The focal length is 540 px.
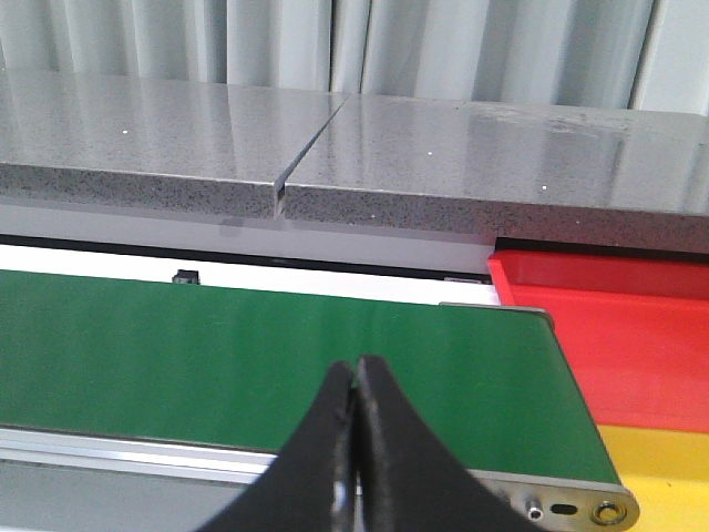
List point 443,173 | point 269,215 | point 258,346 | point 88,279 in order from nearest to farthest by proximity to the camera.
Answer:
point 258,346
point 88,279
point 269,215
point 443,173

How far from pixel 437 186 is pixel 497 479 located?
34.7 centimetres

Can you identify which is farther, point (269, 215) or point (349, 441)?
point (269, 215)

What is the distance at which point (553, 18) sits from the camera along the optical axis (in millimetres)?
1028

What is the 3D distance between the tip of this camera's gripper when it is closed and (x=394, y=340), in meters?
0.230

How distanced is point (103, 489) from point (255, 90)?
908 mm

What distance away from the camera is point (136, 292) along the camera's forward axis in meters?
0.384

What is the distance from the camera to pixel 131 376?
30.2 centimetres

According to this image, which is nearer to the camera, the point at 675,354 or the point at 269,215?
the point at 675,354

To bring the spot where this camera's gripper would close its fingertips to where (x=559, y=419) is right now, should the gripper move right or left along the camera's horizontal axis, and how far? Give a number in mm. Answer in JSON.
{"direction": "right", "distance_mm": 106}

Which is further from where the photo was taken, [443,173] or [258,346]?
[443,173]

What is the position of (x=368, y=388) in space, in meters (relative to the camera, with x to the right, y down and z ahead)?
(0.003, 0.024, 0.097)

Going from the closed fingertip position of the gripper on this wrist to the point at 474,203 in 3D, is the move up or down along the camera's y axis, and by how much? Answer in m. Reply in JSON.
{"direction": "up", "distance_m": 0.080}

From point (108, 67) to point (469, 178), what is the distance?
3.030ft

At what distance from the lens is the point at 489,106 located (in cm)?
103.3

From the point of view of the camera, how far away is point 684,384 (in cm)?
42.8

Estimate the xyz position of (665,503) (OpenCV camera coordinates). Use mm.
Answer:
(186, 148, 325)

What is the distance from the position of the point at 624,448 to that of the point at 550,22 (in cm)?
90.9

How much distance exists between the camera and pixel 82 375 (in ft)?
0.987

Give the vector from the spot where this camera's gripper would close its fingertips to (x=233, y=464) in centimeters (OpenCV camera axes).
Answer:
(-5.9, 6.8, 14.4)

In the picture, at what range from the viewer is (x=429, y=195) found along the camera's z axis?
0.526m

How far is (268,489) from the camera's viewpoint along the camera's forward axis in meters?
0.069

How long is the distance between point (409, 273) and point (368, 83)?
0.613 metres

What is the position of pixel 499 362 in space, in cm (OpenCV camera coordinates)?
(8.9, 6.6, 32.9)

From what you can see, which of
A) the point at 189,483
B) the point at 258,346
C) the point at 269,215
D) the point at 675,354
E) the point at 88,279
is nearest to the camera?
the point at 189,483

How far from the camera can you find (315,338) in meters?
0.343

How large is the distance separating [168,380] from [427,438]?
0.248 m
